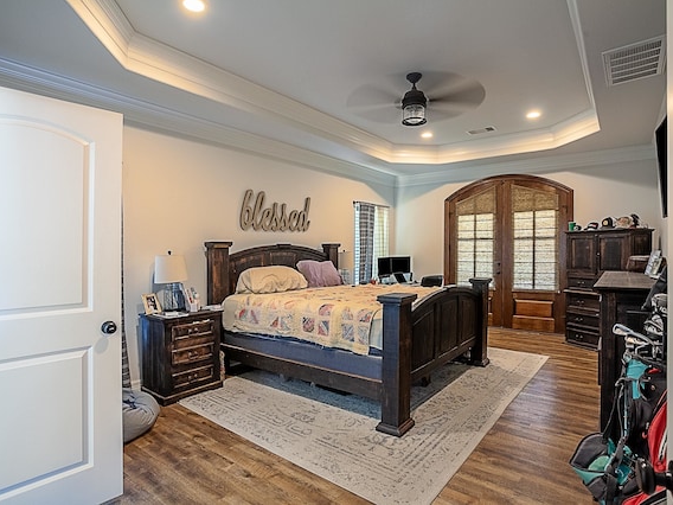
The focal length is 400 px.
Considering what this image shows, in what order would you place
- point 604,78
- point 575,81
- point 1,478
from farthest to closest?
point 575,81, point 604,78, point 1,478

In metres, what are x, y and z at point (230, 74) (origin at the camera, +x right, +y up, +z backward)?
(-0.95, 1.60, -3.64)

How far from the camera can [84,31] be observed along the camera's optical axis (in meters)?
2.49

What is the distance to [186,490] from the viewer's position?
2.26 m

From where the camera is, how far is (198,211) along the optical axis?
14.2 feet

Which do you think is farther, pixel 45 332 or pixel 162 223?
pixel 162 223

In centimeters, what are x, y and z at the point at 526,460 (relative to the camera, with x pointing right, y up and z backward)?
(119, -130, -248)

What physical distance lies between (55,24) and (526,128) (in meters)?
5.07

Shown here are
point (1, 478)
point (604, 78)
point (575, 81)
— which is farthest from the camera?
point (575, 81)

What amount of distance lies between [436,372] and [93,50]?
4008 mm

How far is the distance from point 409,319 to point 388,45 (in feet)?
6.83

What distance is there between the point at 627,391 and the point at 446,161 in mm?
5187

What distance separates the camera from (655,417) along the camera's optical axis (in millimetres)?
1219

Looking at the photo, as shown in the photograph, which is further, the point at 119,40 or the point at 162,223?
the point at 162,223

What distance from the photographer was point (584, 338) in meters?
5.19

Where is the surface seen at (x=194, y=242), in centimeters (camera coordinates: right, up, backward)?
(-150, 11, -431)

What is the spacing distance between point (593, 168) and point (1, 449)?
22.2ft

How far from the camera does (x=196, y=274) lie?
14.2ft

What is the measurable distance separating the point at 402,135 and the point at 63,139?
14.5ft

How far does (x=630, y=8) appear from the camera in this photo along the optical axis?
2157 millimetres

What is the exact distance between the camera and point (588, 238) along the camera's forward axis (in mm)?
5229

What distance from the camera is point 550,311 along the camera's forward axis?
19.6 feet

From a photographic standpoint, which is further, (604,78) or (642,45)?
(604,78)
